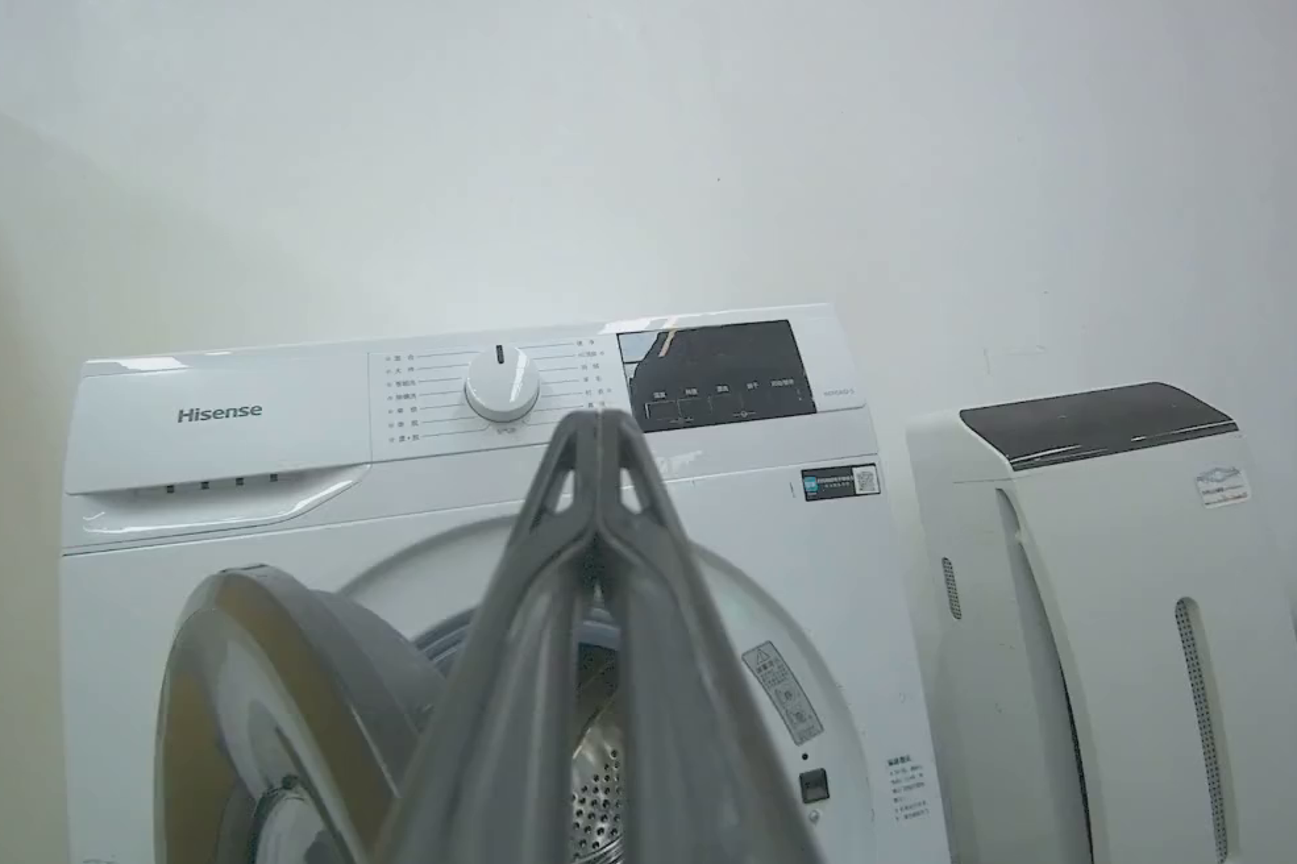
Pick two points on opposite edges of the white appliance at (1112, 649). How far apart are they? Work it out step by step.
Physical span ≈ 41.6 cm
Edges: (939, 674), (1290, 624)
Span in the image = √((1290 − 939)² + (674 − 624)²) = 355 px
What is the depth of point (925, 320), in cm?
111.4
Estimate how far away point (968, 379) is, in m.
1.11
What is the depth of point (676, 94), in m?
1.10
